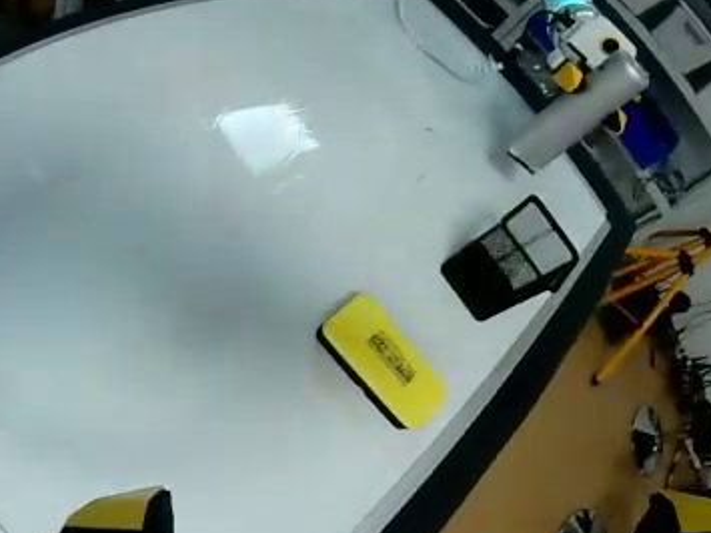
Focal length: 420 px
If this photo were mirrored left to right, would the probe end up on the right half?
(A) no (B) yes
A
Measuring how far the probe is from the eraser, with the tape's end hooked on the probe, which way does the tape run across the photo: right or left?
(A) right (B) left
B
Where, left or right, would the holder @ (511, 255) be in a top-bottom flipped copy of the picture?
(A) right (B) left
A
